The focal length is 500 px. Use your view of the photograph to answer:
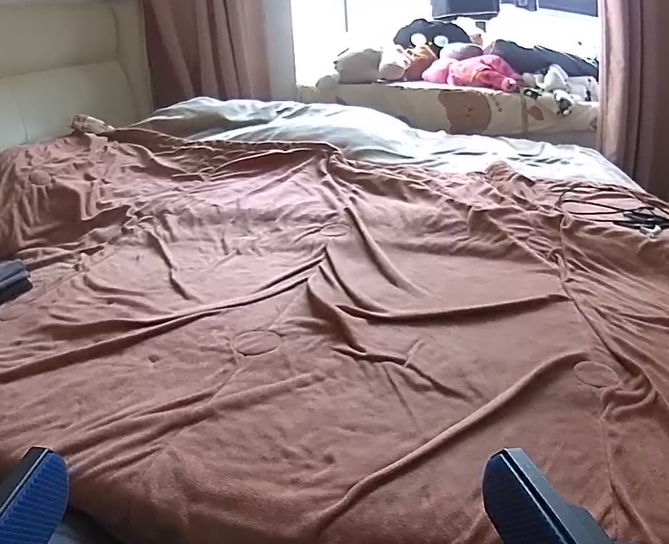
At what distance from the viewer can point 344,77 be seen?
199.9 centimetres

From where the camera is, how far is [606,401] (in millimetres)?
412

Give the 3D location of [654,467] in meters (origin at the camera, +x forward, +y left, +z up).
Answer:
(0.332, -0.270, -0.152)

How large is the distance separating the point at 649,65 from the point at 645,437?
1.740 m

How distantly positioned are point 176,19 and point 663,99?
1.993 metres

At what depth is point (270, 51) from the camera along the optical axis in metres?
2.024

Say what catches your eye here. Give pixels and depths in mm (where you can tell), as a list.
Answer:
- brown blanket (323,330)
- windowsill (476,111): 1928 mm

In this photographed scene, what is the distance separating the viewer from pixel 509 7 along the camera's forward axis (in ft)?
7.270

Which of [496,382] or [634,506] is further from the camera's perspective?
[496,382]

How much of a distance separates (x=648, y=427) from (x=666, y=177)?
173.3 cm

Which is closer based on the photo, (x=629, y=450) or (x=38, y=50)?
(x=629, y=450)

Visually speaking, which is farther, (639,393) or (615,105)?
(615,105)

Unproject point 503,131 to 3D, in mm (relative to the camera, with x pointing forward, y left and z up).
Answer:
(1930, -694, 575)

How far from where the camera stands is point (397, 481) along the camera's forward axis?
1.126 ft

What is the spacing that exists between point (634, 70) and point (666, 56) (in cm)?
17.8

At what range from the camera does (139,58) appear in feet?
6.510

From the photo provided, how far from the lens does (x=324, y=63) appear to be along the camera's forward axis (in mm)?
2064

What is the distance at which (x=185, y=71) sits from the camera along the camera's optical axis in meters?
1.962
